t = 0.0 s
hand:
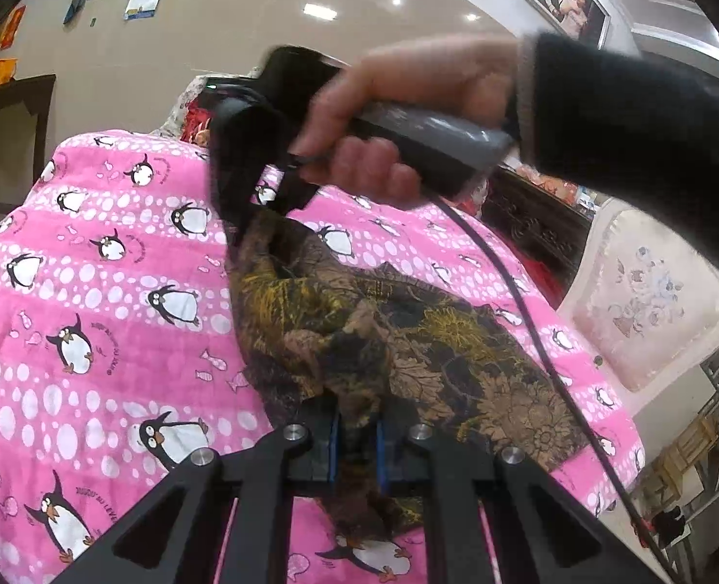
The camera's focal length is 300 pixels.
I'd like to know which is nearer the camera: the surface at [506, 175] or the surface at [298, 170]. The surface at [298, 170].
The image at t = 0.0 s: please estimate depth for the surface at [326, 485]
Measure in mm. 64 millimeters.
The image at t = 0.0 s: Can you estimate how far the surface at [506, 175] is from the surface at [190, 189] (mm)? 1439 millimeters.
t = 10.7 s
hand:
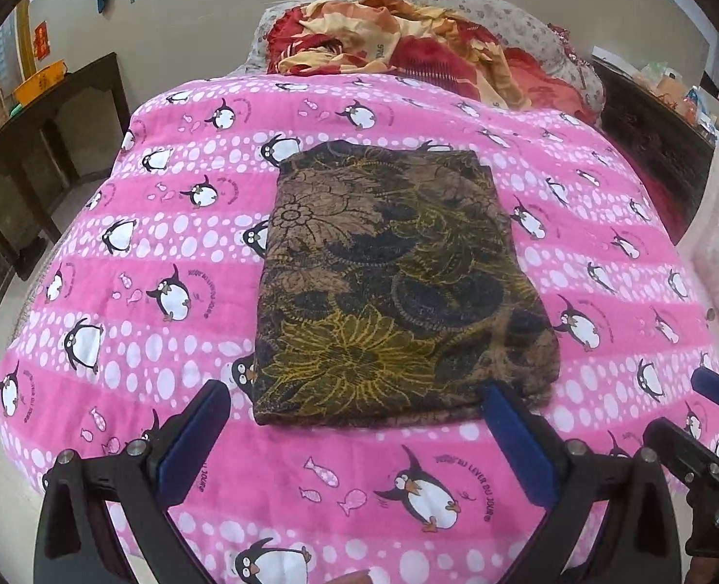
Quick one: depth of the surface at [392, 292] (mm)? 215 millimeters.
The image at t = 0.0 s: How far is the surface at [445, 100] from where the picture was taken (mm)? 116 millimeters.
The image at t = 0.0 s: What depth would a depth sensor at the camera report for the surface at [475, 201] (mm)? 1256 millimeters.
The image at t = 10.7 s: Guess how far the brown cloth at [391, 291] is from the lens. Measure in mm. 215 millimeters.
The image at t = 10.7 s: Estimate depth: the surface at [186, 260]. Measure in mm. 250 millimeters.
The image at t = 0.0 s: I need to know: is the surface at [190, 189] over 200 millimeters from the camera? Yes.
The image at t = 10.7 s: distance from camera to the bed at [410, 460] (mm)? 167 millimeters.
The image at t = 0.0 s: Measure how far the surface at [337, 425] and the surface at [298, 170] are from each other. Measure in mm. 141 millimeters.
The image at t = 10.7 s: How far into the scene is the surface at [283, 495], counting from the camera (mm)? 153 millimeters.
